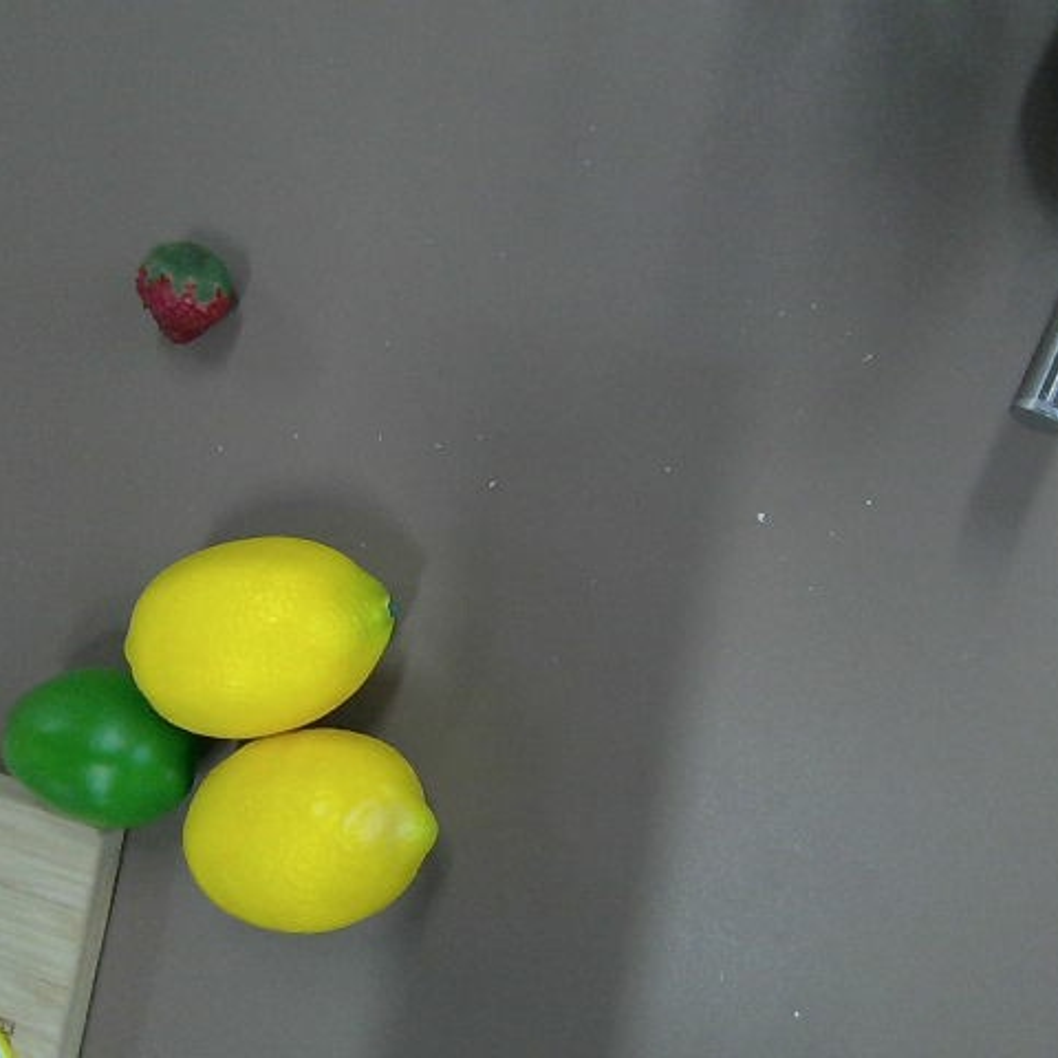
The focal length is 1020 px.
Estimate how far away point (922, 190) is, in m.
0.345
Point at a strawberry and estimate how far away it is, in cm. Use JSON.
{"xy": [184, 285], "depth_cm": 35.6}
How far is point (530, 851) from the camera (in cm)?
37.1
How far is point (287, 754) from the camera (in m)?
0.334
